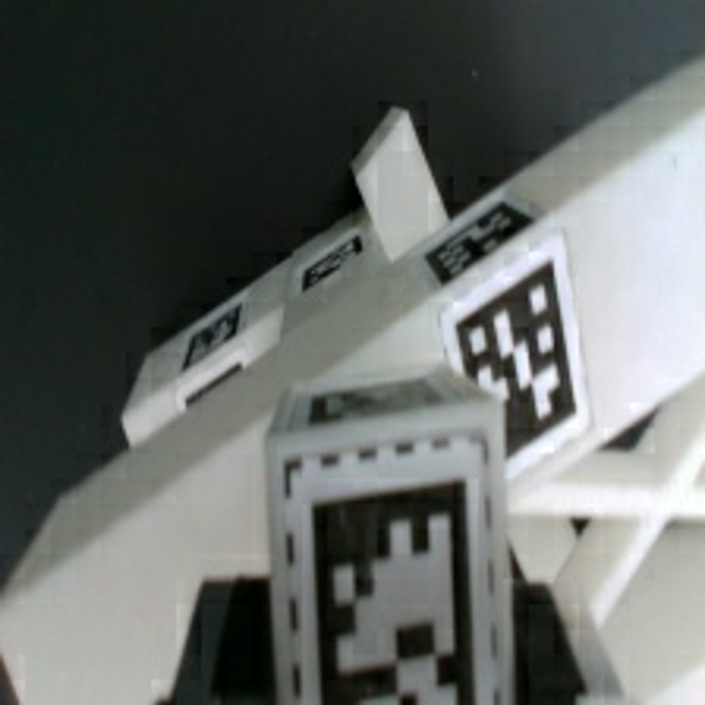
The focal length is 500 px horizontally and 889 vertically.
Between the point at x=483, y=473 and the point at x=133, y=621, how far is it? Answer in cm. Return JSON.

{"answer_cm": 7.7}

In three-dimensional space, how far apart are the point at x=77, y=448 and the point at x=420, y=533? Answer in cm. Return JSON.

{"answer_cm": 18.4}

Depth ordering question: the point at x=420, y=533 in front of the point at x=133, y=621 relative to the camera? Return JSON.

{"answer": true}

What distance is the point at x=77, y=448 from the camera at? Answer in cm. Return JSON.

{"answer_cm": 20.2}

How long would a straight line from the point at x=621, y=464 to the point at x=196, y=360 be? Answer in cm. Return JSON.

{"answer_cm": 13.0}

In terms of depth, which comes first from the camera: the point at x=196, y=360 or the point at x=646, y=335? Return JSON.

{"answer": "point at x=646, y=335"}

